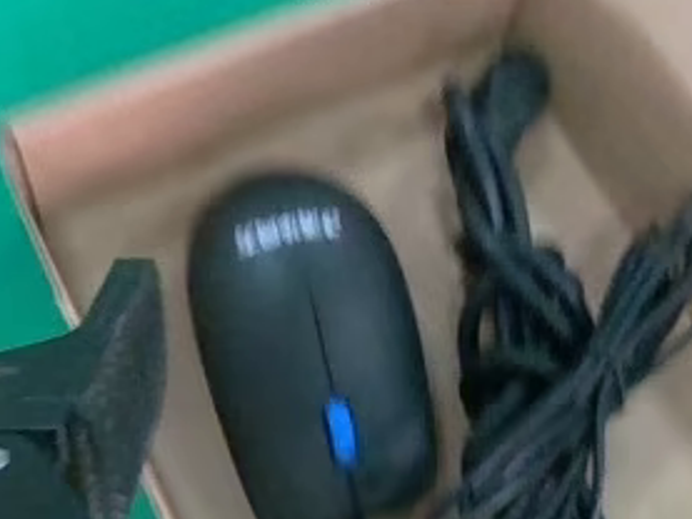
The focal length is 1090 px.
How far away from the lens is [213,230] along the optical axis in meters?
0.317

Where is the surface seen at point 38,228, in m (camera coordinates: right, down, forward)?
(-0.086, -0.009, 0.313)

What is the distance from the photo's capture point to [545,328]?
0.309m

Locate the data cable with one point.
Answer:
(565,397)

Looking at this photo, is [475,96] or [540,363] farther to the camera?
[475,96]

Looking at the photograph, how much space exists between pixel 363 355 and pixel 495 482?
0.174ft

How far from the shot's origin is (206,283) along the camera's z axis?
1.036 ft

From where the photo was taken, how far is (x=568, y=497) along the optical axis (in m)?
0.291

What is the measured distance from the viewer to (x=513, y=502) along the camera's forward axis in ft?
0.945

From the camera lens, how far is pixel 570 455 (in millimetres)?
295

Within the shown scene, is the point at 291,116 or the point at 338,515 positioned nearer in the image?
the point at 338,515

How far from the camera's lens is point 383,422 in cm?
30.5

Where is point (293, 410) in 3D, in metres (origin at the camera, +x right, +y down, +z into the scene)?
(-0.014, 0.042, 0.303)

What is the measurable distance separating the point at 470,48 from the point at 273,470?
15.7 cm

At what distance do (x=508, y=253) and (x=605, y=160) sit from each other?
0.057m

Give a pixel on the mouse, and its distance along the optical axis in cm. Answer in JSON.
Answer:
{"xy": [313, 348], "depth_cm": 30.9}

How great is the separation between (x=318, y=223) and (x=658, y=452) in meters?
0.126

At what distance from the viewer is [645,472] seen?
12.88 inches
